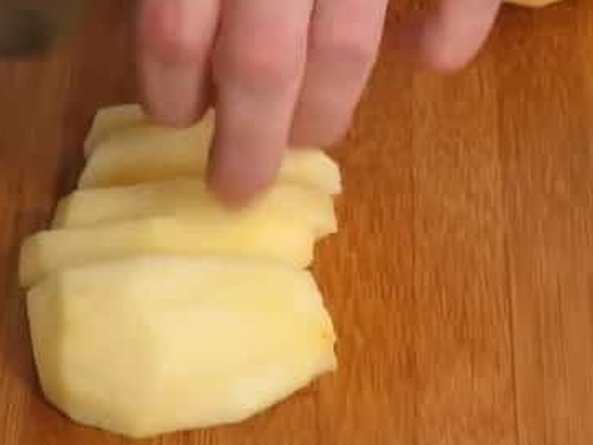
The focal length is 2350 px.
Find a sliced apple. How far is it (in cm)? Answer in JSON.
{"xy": [176, 342], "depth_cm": 50.1}
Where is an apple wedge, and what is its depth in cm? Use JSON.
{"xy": [168, 240], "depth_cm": 51.7}
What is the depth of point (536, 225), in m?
0.543
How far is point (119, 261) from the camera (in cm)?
51.1
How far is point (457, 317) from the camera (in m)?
0.527
